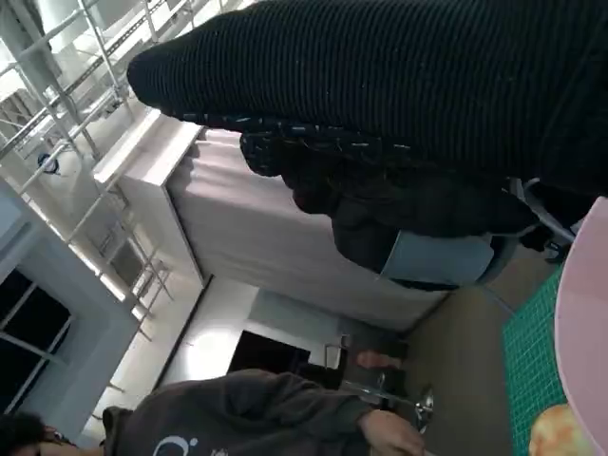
Q1. Depth check: which is nearer the camera, the seated person at <257, 418> or the point at <341, 145>?
A1. The point at <341, 145>.

Q2. Distance of the point at <399, 110> from the lens? I need it in centimetres.
A2. 6.2 cm.

Q3. From this vantage point, how far off is the point at <400, 81>? I need it in centimetres.
A3. 6.0 cm.

Q4. What's the camera depth reading for the point at <276, 70>? I need it in centimetres.
A4. 6.7 cm.

Q5. Report the depth value at the point at <203, 70>. I need it in centimetres.
A5. 7.3 cm.

Q6. In terms of depth, which comes first from the camera: the point at <151, 417> or the point at <598, 225>?
A6. The point at <598, 225>.

Q7. So how far is the point at <598, 225> from the point at <400, 81>? I need it in centimetres.
A7. 27.0 cm.

